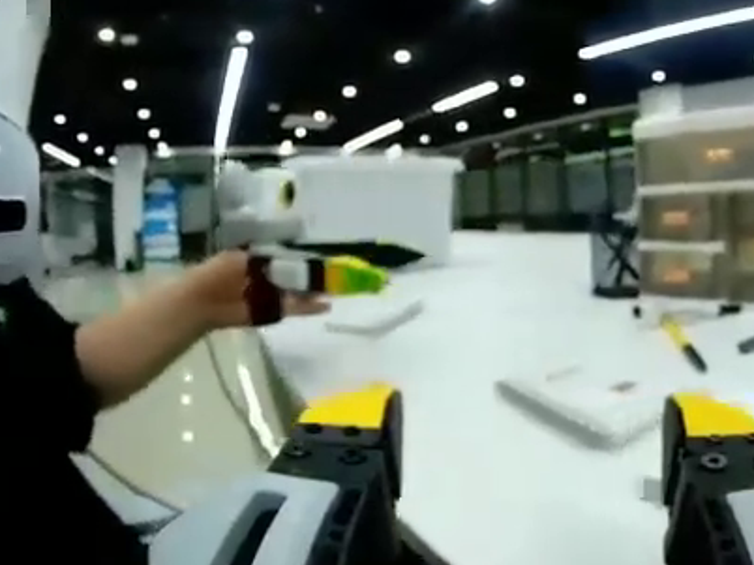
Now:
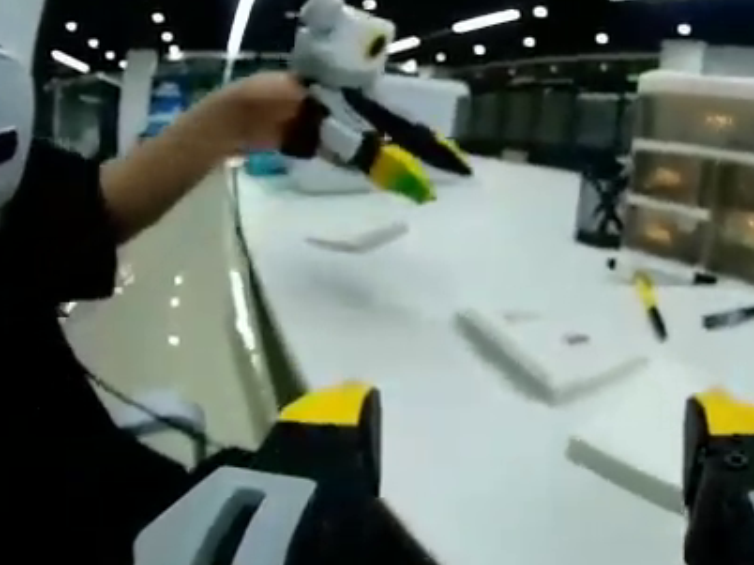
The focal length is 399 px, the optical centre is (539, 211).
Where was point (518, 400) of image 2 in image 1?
[577, 453]
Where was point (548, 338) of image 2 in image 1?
[596, 390]
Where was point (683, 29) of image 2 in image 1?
[658, 76]
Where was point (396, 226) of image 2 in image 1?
[413, 306]
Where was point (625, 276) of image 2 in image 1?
[652, 321]
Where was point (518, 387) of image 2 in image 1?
[576, 441]
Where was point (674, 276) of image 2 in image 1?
[700, 312]
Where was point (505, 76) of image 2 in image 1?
[490, 150]
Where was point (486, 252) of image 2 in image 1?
[509, 320]
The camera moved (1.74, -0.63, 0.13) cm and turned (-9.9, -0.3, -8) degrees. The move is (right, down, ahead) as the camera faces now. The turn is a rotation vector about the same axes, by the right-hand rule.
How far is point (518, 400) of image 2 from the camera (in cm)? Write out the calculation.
Same point in image 1: (577, 453)
Lens distortion: too large to triangulate
Depth ≈ 20.3 cm
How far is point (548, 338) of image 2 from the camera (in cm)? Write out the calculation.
Same point in image 1: (596, 390)
Lens distortion: too large to triangulate
Depth ≈ 25.3 cm
